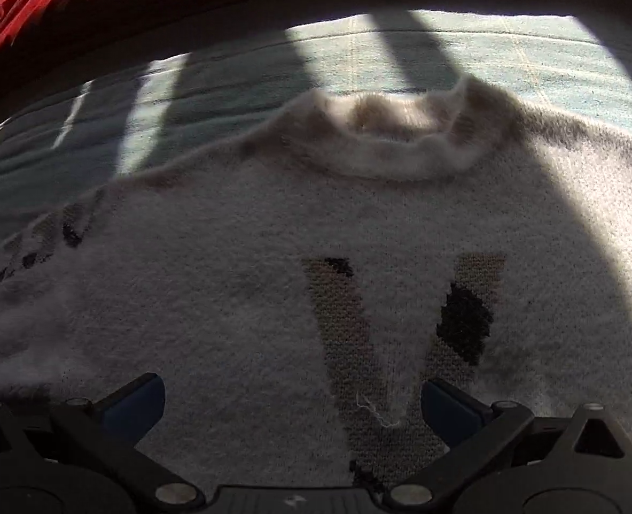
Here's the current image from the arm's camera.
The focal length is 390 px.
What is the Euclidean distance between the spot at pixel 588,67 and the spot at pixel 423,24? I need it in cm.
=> approx. 16.8 cm
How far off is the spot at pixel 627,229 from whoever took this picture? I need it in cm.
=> approx. 18.7 cm
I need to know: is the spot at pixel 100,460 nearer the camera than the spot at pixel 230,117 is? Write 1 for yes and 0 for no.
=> 1
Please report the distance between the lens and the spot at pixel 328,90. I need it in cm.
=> approx. 32.1 cm
